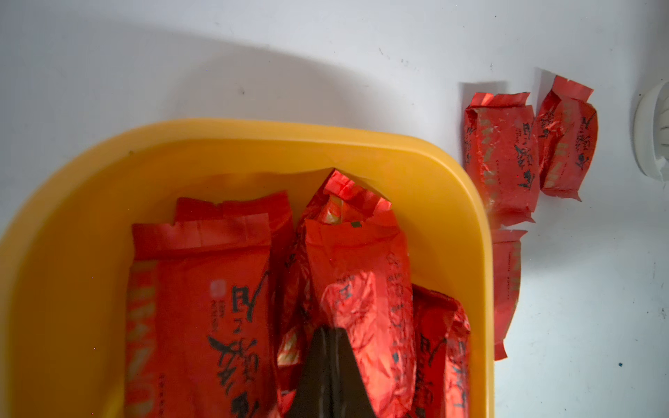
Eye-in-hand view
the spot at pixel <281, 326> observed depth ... 3.8 inches.
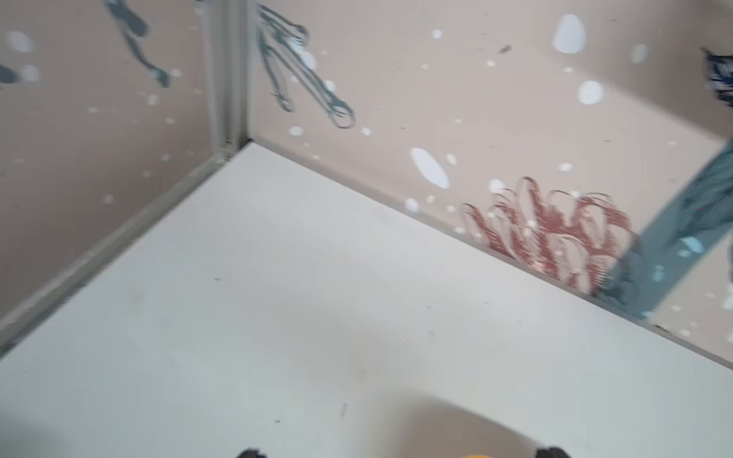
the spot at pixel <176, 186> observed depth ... 19.7 inches.
